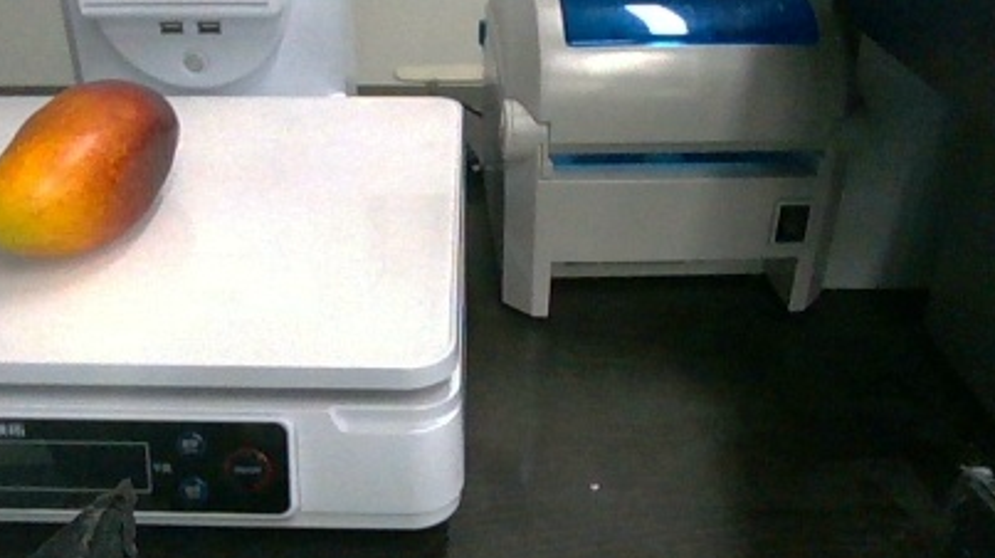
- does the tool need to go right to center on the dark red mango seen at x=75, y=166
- nope
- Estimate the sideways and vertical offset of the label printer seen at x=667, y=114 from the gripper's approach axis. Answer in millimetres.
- 96 millimetres to the right / 96 millimetres down
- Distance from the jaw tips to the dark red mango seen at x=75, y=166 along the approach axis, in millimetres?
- 287 millimetres
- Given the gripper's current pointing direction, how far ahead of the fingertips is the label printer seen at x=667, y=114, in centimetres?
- 38.9 centimetres
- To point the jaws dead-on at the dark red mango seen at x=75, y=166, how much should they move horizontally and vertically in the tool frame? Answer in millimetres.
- 157 millimetres to the left / 82 millimetres down
